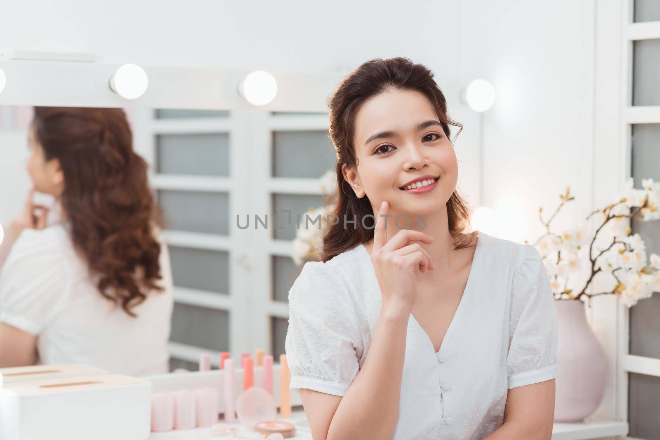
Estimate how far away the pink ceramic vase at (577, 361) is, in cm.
351.7
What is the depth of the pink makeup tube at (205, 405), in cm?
357.7
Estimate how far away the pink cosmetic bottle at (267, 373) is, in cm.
365.7
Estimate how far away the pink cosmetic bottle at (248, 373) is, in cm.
362.4
